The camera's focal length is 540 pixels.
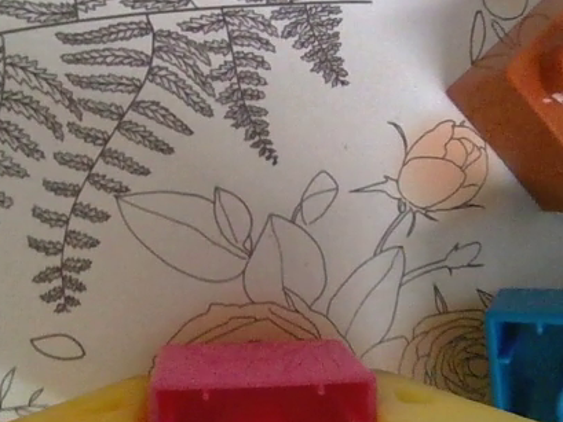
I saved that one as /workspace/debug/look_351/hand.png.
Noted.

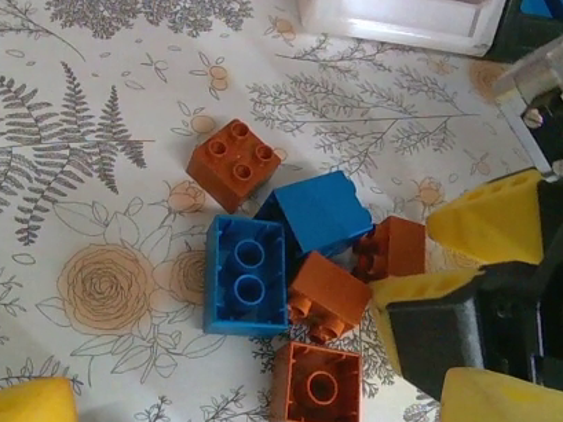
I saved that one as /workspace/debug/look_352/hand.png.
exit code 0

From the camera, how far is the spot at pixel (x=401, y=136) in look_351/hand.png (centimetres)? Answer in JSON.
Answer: {"answer_cm": 10.2}
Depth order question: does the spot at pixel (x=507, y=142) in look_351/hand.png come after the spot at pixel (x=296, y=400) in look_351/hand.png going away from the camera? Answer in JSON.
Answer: {"answer": true}
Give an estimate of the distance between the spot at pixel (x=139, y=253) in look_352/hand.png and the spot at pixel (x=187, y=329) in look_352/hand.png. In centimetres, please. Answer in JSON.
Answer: {"answer_cm": 4.0}
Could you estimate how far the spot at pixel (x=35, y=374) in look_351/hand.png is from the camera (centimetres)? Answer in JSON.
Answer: {"answer_cm": 9.1}
